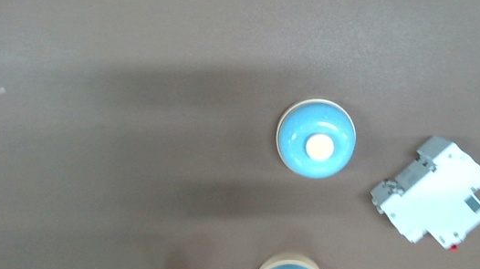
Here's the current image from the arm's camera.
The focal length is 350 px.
measured depth of the white breaker: 27.1 cm.
true width of the white breaker: 7.8 cm.
